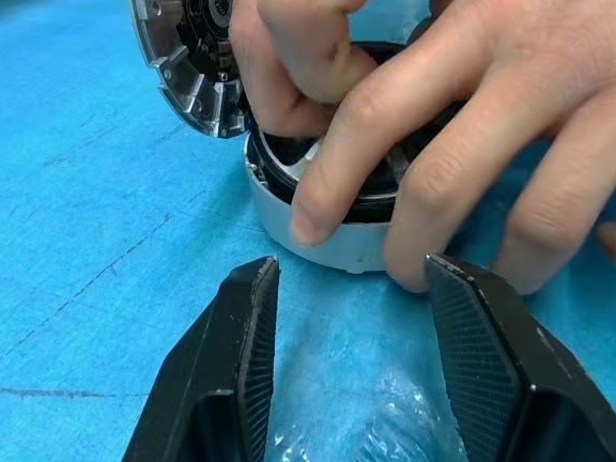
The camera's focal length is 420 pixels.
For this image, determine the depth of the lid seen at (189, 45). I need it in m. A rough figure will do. About 0.13 meters from the camera.
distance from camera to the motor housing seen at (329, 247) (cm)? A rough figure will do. Maybe 15 centimeters.
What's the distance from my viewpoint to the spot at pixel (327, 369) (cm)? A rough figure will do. Maybe 13 centimeters.
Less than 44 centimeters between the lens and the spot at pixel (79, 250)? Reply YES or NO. YES.
